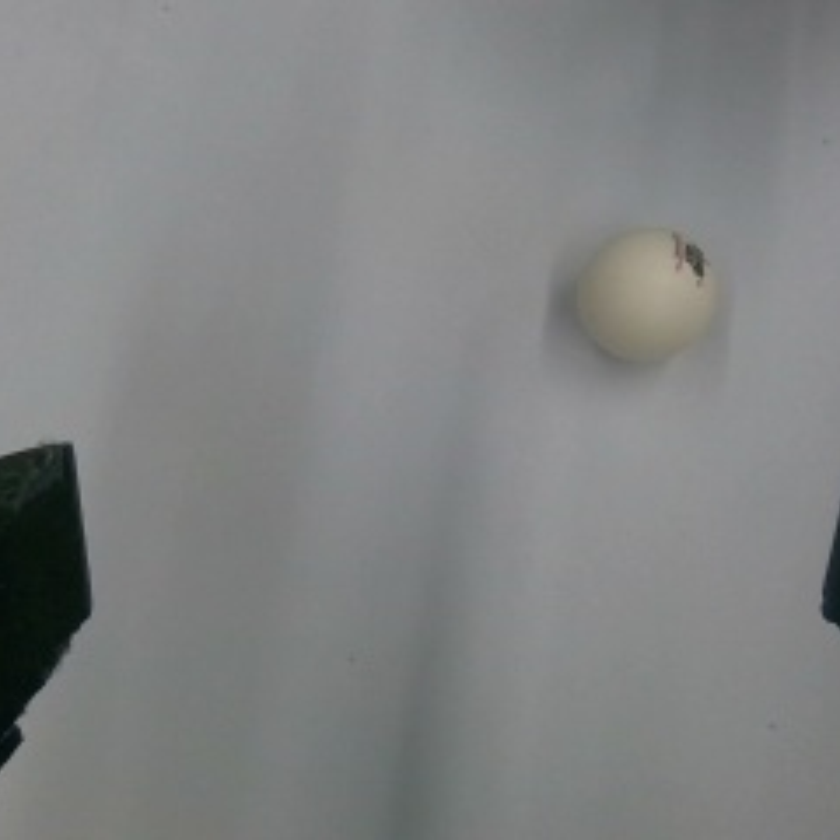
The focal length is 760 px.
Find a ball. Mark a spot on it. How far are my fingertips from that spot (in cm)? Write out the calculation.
Where the fingertips would meet: pixel (453, 470), depth ≈ 11.4 cm
Ball: pixel (642, 295), depth ≈ 21.8 cm
Forward = object depth − fingertip depth = 21.8 − 11.4 = 10.4 cm
Right of the fingertips ≈ 6.3 cm
Down from the fingertips ≈ -4.3 cm
Total distance = √(forward² + right² + down²) = √(10.4² + 6.3² + (-4.3)²) = 12.9 cm
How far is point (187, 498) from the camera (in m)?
0.27
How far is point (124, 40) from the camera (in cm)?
31.9
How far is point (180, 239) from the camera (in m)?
0.29
